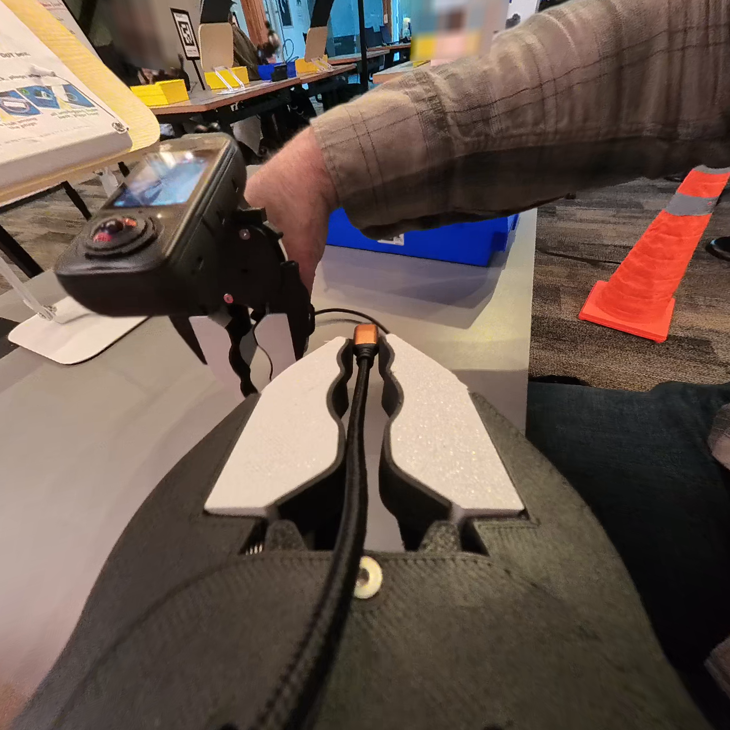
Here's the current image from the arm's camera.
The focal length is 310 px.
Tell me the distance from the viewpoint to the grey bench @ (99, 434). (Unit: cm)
27.7 cm
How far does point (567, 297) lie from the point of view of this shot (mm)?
1431 mm
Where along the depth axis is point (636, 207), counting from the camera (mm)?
1977 mm
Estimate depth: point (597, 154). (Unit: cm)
21.1 cm
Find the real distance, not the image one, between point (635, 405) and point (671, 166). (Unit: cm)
20.1 cm
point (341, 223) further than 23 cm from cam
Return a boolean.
true
